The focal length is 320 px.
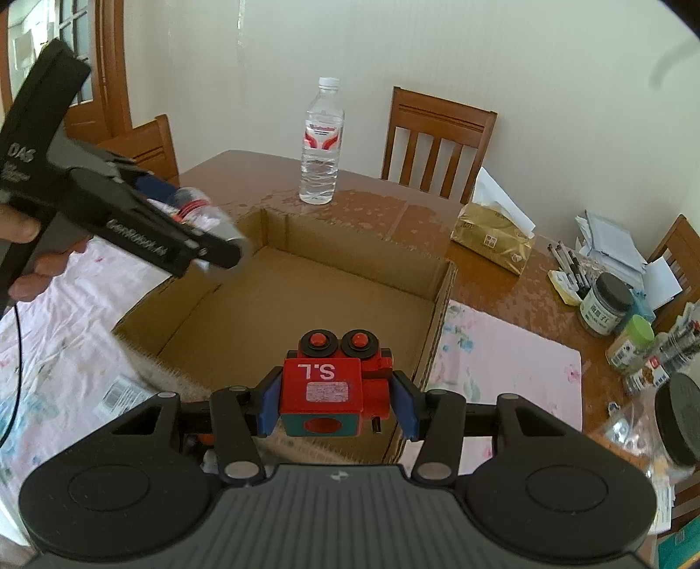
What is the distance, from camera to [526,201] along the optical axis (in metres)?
1.103

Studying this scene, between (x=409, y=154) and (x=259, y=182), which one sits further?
(x=409, y=154)

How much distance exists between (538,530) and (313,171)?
0.544 metres

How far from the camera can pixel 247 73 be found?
116.5cm

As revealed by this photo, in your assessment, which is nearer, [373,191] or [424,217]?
[424,217]

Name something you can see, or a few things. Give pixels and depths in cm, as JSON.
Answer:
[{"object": "open cardboard box", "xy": [306, 298], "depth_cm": 37.3}, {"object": "red toy block", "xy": [328, 385], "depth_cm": 12.5}]

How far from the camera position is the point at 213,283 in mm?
356

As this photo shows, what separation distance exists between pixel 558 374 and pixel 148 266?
0.559 metres

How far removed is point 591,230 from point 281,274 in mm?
1092

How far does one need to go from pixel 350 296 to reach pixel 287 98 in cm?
121.1

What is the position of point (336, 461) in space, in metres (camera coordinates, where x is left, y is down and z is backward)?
(0.002, 0.105, -0.194)

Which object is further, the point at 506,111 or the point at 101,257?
the point at 506,111

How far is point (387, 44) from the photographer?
0.914 m

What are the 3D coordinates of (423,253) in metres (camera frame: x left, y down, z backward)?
(-0.095, -0.053, -0.358)

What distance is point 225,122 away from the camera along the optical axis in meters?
1.375

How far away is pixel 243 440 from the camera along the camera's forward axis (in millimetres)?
68

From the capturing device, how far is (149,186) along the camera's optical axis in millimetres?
228

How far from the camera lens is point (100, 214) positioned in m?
0.105
